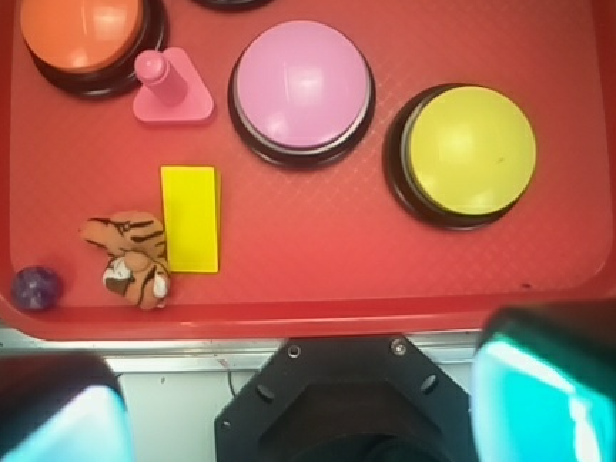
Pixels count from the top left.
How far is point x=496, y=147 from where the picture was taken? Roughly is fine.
Around 0.25 metres
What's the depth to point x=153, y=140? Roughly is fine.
Around 0.29 metres
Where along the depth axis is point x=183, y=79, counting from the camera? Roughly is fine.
Around 0.27 metres
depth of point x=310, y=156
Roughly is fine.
Around 0.26 metres
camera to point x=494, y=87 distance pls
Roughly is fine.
Around 0.29 metres
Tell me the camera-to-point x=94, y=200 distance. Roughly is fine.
Around 0.29 metres
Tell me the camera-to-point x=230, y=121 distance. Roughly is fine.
Around 0.29 metres
